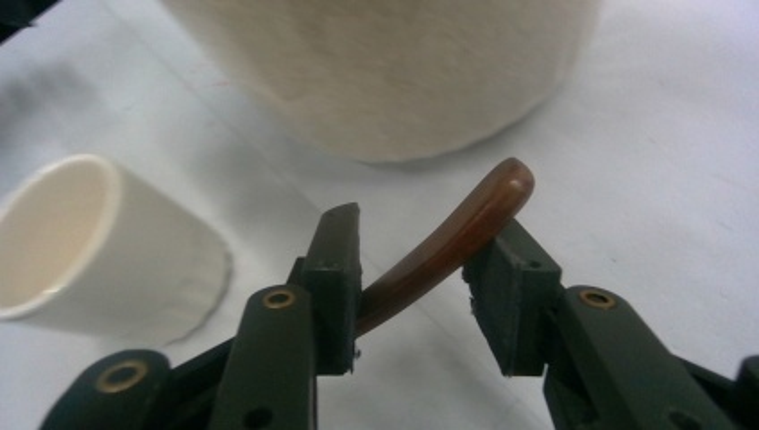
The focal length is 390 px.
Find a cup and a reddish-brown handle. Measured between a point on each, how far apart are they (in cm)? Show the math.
Cup: at (115, 262), depth: about 13.0 cm
Reddish-brown handle: at (491, 205), depth: about 8.5 cm
Offset in the image plane: about 11.5 cm
Depth offset = 13.0 - 8.5 = 4.5 cm
Straight-line distance = sqrt(offset in the image plane^2 + depth offset^2) = sqrt(11.5^2 + 4.5^2) = 12.3 cm
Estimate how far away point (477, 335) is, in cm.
14.1
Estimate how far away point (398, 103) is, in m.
0.13
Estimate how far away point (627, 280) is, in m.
0.13
